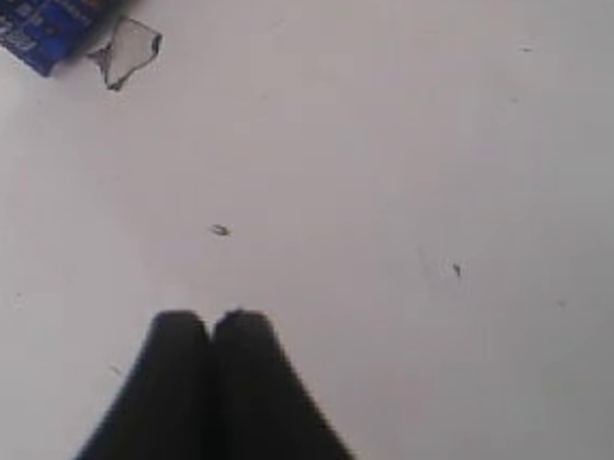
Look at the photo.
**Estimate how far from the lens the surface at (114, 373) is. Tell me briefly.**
Approximately 253 millimetres.

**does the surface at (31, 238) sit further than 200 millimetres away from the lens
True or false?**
true

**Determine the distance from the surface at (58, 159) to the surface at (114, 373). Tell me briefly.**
Best guess: 68 millimetres.

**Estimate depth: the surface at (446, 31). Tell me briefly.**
Roughly 249 millimetres.

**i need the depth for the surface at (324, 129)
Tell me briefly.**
Roughly 253 millimetres from the viewpoint.

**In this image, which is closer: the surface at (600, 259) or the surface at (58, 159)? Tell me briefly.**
the surface at (600, 259)

